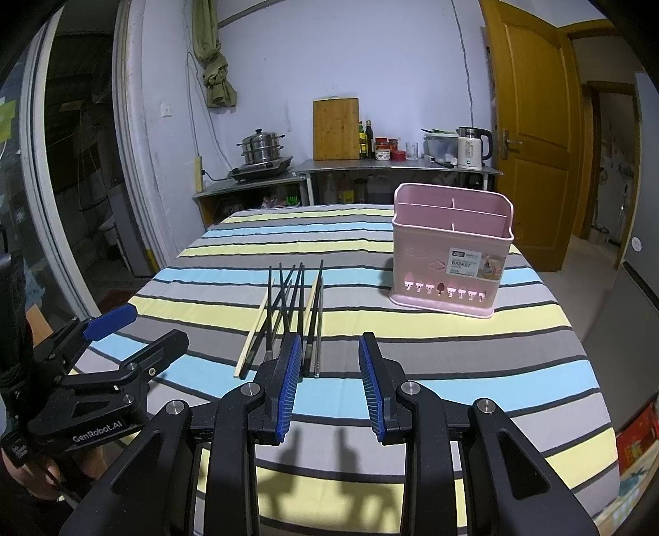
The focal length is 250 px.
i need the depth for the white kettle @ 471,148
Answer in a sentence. The photo places the white kettle @ 471,148 at a depth of 1056mm.
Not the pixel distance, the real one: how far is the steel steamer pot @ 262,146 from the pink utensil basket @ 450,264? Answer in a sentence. The distance of the steel steamer pot @ 262,146 from the pink utensil basket @ 450,264 is about 1432mm.
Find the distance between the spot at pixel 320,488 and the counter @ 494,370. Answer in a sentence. From the spot at pixel 320,488 to the counter @ 494,370 it is 202mm.
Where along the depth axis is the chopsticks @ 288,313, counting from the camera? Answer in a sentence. Seen from the camera, the chopsticks @ 288,313 lie at a depth of 331mm.
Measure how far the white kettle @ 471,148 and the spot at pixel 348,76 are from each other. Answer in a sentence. The white kettle @ 471,148 and the spot at pixel 348,76 are 938mm apart.
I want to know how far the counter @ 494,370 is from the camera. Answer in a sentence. The camera sees the counter @ 494,370 at a depth of 209mm.
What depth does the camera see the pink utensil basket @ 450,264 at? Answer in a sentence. The depth of the pink utensil basket @ 450,264 is 268mm.
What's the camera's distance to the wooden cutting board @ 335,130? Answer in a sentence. Looking through the camera, the wooden cutting board @ 335,130 is about 1476mm away.
